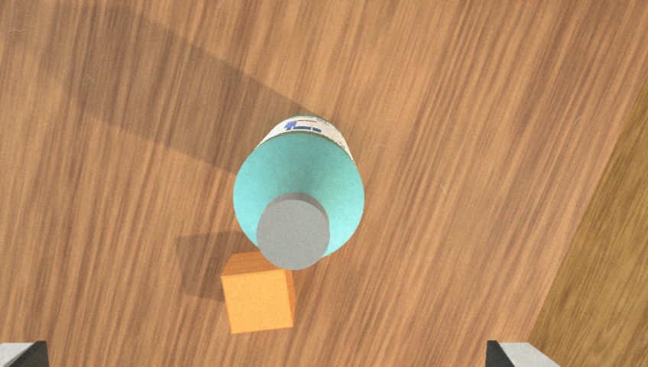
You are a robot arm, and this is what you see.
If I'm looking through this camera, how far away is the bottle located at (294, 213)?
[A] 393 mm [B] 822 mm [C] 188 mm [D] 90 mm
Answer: [C]
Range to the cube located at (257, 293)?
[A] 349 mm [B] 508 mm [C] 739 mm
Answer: [A]
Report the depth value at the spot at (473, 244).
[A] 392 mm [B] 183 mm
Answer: [A]
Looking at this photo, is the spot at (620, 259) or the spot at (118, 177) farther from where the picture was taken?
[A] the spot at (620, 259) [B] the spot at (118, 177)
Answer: [A]
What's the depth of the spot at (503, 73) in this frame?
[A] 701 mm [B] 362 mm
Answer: [B]
